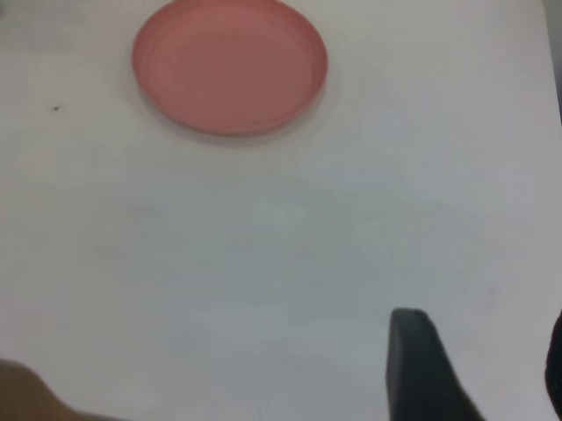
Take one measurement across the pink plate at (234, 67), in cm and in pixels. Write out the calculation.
Real size ~ 20.3 cm
Edges: (133, 67), (327, 67)
Size in pixels = 327 - 133 = 194 px
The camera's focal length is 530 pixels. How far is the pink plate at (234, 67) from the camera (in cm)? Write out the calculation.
Distance from the camera = focal length * real size / size in pixels = 530 * 20.3 / 194 = 55.5 cm
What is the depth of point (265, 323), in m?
0.442
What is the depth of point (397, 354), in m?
0.104
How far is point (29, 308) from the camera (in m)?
0.434
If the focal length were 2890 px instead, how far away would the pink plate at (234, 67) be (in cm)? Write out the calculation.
Distance from the camera = focal length * real size / size in pixels = 2890 * 20.3 / 194 = 302.4 cm
